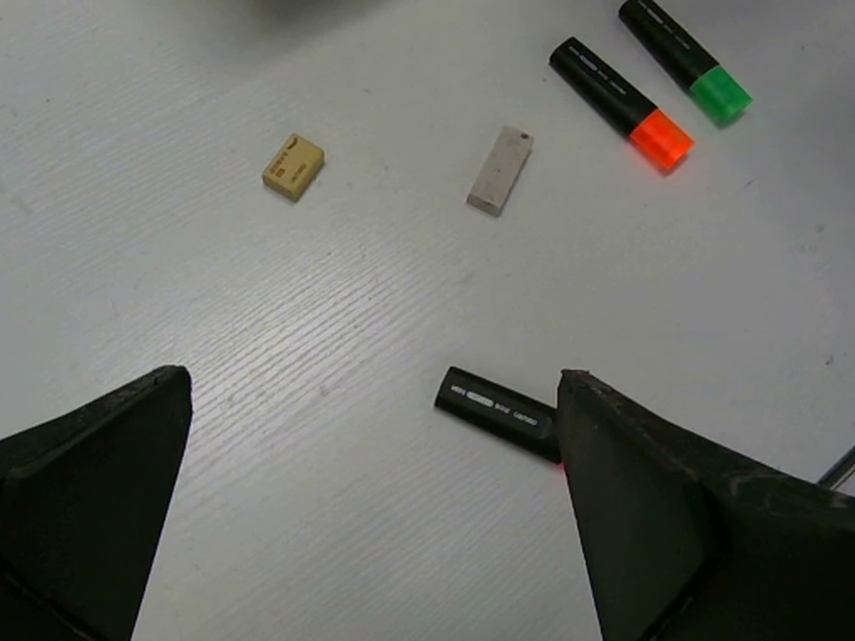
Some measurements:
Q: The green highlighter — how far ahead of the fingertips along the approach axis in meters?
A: 0.322 m
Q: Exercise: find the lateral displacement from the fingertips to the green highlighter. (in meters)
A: 0.189 m right
